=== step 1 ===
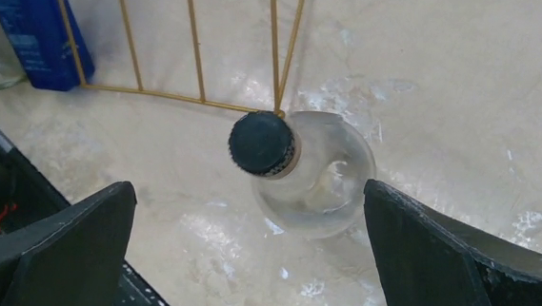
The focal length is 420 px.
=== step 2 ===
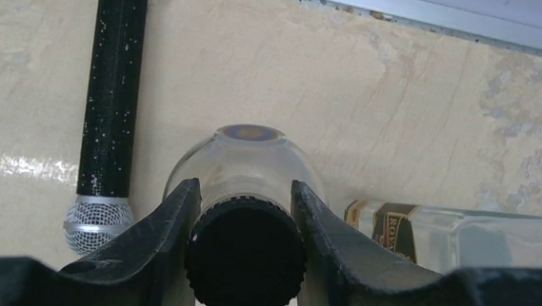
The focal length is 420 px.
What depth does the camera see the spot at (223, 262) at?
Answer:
3.8 inches
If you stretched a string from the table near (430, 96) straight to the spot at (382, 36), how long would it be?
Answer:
2.7 inches
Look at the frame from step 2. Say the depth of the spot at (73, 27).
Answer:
13.5 inches
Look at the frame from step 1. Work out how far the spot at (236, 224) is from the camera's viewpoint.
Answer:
17.3 inches
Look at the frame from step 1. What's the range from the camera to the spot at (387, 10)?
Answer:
17.0 inches
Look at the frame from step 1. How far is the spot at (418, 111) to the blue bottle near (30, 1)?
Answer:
16.5 inches
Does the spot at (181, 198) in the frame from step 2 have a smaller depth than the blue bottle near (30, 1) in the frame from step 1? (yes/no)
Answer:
yes
